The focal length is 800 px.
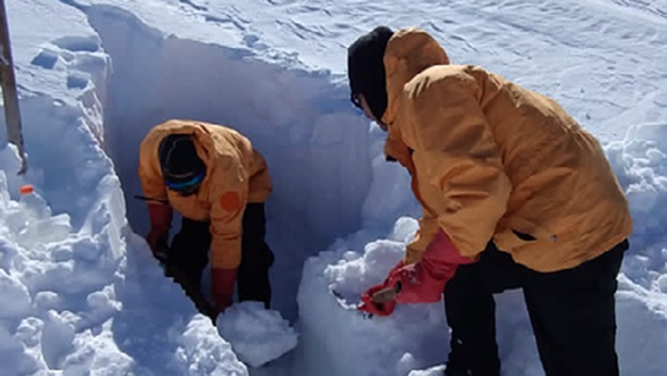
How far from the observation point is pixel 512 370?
3057mm

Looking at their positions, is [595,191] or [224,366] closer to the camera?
[595,191]

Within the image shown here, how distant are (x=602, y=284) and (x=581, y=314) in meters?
0.11

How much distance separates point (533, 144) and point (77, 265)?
1.65 meters

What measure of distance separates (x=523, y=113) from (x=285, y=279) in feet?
8.61

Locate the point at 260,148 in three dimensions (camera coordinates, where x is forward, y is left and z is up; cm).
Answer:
(464, 42, 23)

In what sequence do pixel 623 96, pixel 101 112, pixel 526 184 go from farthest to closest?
pixel 623 96 → pixel 101 112 → pixel 526 184

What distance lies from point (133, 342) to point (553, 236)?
1.47m

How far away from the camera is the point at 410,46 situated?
2.42 metres

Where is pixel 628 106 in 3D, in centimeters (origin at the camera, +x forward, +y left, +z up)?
(456, -168, 47)

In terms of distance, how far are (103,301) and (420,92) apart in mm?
1398

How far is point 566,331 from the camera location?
244 centimetres

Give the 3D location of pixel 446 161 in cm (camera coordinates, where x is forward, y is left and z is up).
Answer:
(214, -30, 7)

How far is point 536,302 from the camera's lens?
249 cm

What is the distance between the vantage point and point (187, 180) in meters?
3.34

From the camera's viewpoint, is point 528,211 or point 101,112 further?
point 101,112

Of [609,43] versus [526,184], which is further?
[609,43]

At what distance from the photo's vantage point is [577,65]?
5.07 m

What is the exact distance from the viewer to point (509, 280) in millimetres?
2652

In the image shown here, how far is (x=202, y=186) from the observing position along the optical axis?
3.53 meters

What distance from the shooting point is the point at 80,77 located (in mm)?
3689

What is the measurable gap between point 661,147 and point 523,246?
215cm

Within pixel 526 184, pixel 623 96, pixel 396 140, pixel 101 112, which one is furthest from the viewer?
pixel 623 96
